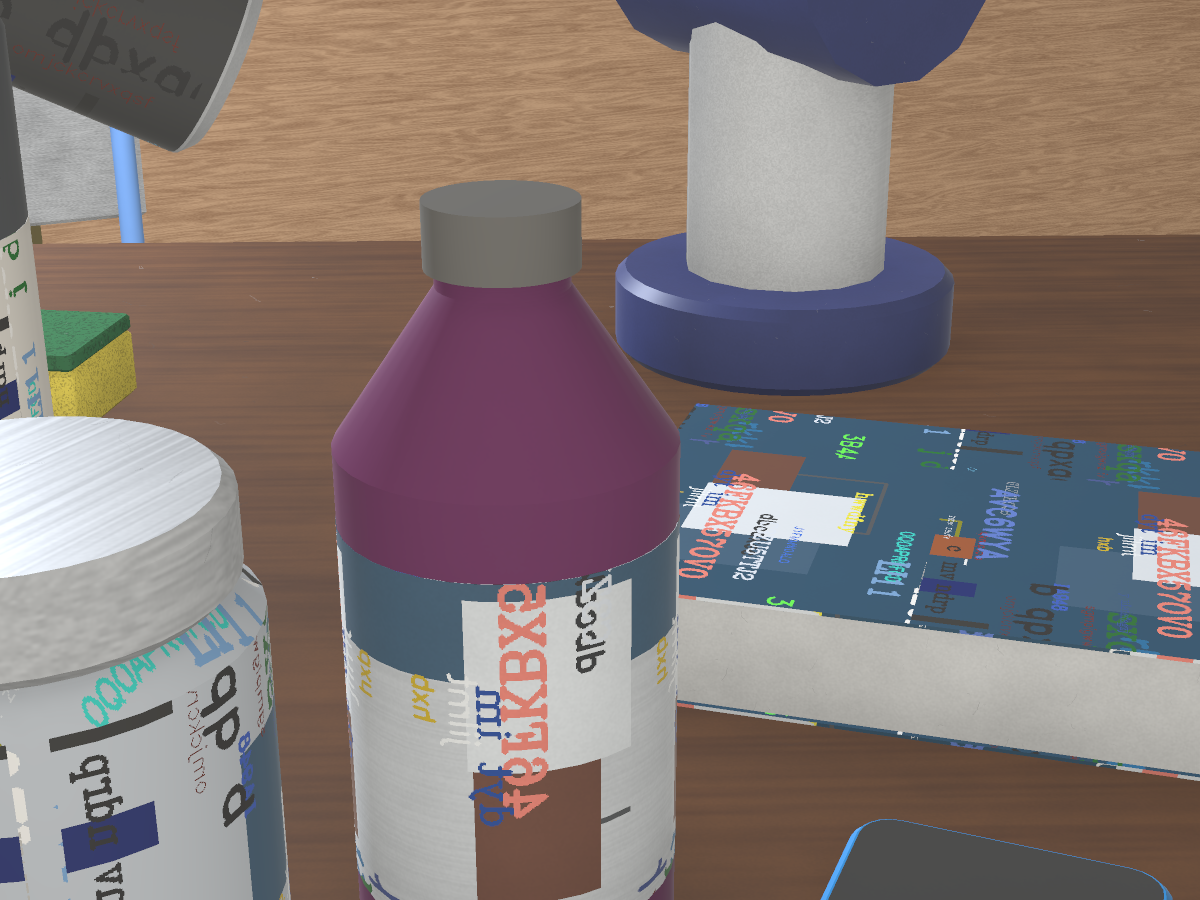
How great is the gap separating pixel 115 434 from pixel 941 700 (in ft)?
0.82

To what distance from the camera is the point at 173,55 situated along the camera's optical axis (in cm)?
49.8

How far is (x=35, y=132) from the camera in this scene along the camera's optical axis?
6.910 feet

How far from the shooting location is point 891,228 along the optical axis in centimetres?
401.2

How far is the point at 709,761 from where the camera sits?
0.44 metres

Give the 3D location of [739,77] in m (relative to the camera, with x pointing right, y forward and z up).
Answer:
(0.054, 0.675, 0.143)

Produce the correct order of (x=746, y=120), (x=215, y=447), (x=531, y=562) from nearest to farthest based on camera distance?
(x=531, y=562)
(x=215, y=447)
(x=746, y=120)

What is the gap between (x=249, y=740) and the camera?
0.785 feet

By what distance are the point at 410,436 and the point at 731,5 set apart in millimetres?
385

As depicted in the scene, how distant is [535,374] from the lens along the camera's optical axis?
0.32 m

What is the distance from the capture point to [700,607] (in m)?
0.45

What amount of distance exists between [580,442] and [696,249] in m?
0.41

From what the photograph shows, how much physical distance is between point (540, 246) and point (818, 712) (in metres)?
0.18

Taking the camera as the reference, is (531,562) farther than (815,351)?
No

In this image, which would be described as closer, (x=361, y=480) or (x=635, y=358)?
(x=361, y=480)

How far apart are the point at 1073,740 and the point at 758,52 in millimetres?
327

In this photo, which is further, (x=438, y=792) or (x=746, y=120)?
(x=746, y=120)

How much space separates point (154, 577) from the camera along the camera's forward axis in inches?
8.64

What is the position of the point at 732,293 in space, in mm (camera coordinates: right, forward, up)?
(52, 696, 62)

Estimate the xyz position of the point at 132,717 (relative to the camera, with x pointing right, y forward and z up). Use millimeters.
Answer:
(-58, 219, -33)

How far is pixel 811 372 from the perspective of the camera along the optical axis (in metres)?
0.68

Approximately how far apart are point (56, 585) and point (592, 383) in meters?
0.13

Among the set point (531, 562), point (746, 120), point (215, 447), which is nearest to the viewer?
point (531, 562)
